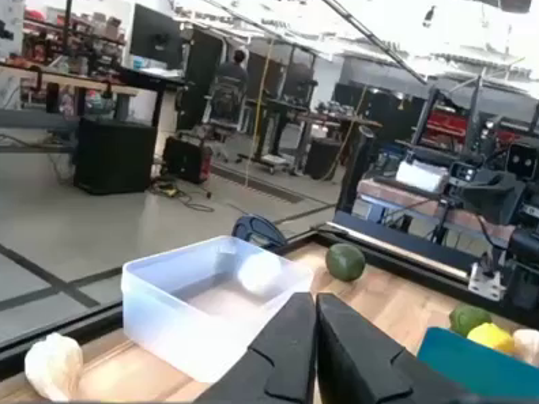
Question: Find the left/right offset of the whitish garlic bulb at 52,359 relative to the tips of the gripper.
A: 173 mm right
B: 173 mm left
Answer: B

Question: how far till the fingertips are even with the whitish garlic bulb at 52,359
A: 169 mm
B: 97 mm
Answer: A

Question: vertical distance from gripper axis to the whitish garlic bulb at 52,359 (end-effector frame)?
A: 134 mm up
B: 134 mm down
Answer: B

Question: How big is the sideways gap from the hand to the teal basket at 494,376, and which way?
A: 198 mm right
B: 198 mm left
Answer: A

Question: How far is the teal basket from the tool's pointing line, up or down, in the wrist camera image?
A: 212 mm down
B: 212 mm up
Answer: A

Question: What's the approach distance from the fingertips to the teal basket?
A: 385 mm
B: 256 mm
C: 579 mm
D: 170 mm
Answer: B

